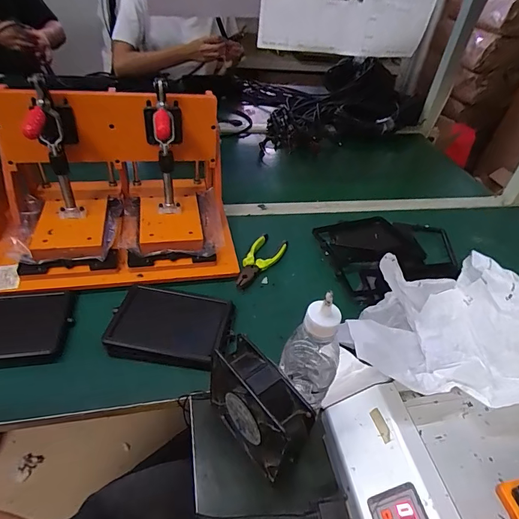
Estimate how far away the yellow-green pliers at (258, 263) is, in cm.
68.4
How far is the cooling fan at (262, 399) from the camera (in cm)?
41.1
